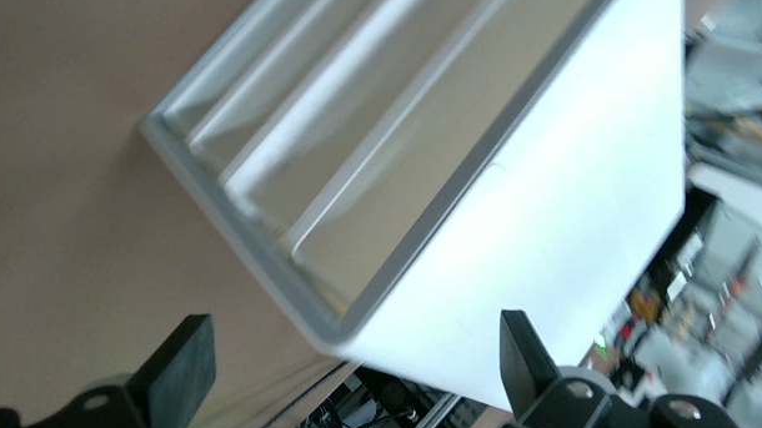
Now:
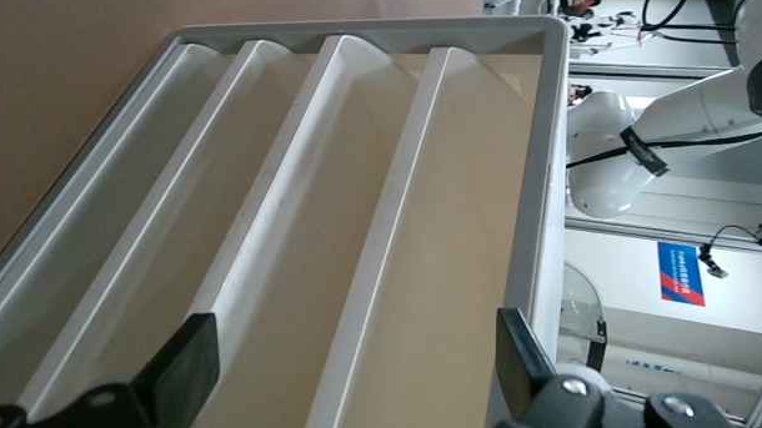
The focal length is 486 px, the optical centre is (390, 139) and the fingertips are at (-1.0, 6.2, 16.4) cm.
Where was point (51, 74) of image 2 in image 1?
out of view
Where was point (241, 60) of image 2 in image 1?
out of view
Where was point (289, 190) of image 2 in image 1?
[386, 27]
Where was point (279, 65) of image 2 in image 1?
out of view
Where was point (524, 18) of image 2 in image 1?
out of view
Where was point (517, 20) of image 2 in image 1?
out of view
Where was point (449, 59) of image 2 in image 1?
out of view
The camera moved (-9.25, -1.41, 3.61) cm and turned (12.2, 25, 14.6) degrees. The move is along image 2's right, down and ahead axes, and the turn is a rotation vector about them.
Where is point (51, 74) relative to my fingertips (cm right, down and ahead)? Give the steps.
In image 1: out of view, so can't triangulate
Depth ≈ 28.8 cm
Right of the camera ≈ -20.3 cm
Down from the camera ≈ -3.9 cm
From the fingertips = (right, down, depth) − fingertips = (-20.3, -3.9, 28.8) − (-1.0, 6.2, 16.4) = (-19.3, -10.1, 12.4) cm
Between the fingers? no
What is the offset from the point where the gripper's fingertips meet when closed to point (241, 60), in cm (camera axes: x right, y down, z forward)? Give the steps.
In image 1: out of view, so can't triangulate
Depth ≈ 32.0 cm
Right of the camera = (x − centre x) × depth / focal length = (241 − 390) × 32.0 / 486 = -9.8 cm
Down from the camera = (y − centre y) × depth / focal length = (60 − 139) × 32.0 / 486 = -5.2 cm
From the fingertips = (right, down, depth) − fingertips = (-9.8, -5.2, 32.0) − (-1.0, 6.2, 16.4) = (-8.8, -11.4, 15.6) cm
Between the fingers? no
